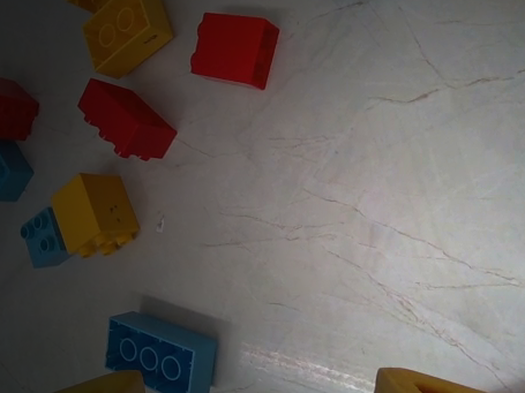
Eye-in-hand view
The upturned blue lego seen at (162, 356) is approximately 37 millimetres in width.
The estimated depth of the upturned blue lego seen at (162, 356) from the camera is 248 millimetres.
